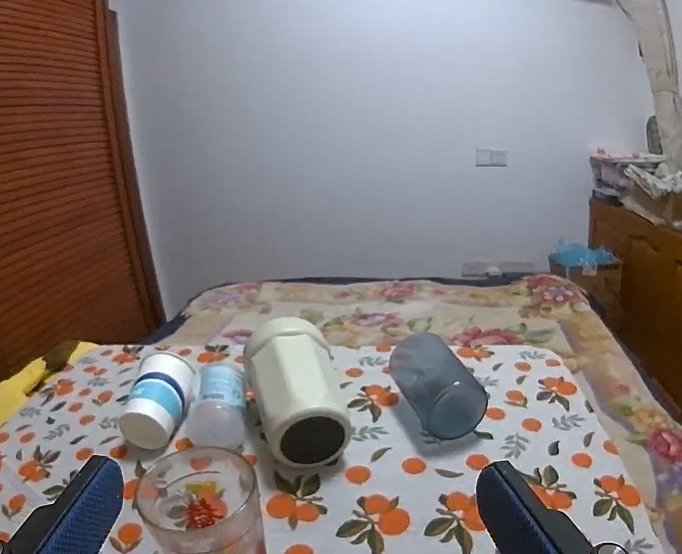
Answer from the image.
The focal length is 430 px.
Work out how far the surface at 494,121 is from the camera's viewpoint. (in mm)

roughly 2056 mm

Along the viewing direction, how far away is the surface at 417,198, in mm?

roughly 2229 mm

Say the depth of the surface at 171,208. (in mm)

roughly 2365 mm

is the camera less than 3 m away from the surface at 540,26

yes

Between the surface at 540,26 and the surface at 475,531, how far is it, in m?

roughly 2.438 m

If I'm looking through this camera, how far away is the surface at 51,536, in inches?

roughly 2.4 in

